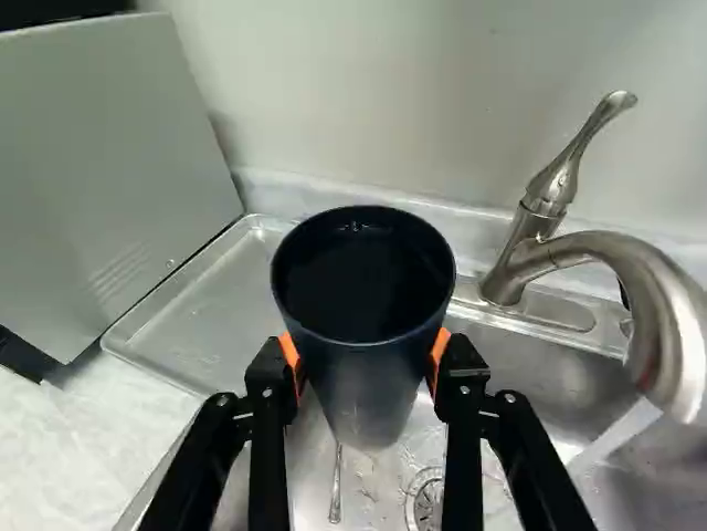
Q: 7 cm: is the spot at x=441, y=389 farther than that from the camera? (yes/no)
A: Yes
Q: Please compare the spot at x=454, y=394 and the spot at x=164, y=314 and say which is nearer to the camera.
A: The spot at x=454, y=394
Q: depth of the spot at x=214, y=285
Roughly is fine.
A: Roughly 43 cm
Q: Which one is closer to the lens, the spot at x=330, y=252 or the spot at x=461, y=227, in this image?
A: The spot at x=330, y=252
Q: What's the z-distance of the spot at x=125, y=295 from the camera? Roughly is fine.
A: Roughly 35 cm
